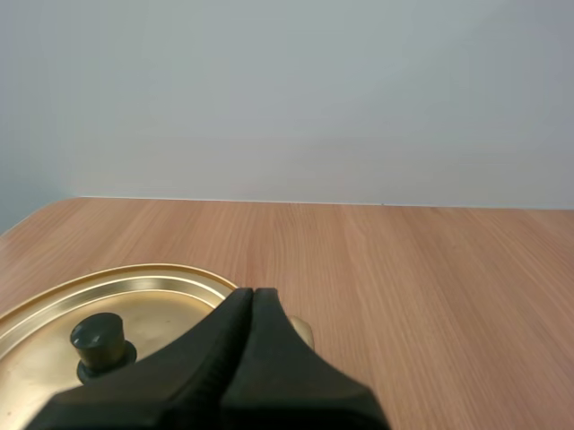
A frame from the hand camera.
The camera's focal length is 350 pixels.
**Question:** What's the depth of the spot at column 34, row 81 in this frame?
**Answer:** 42.2 centimeters

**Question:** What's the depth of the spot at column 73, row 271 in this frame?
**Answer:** 35.9 centimeters

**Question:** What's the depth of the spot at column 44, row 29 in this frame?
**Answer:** 39.3 centimeters

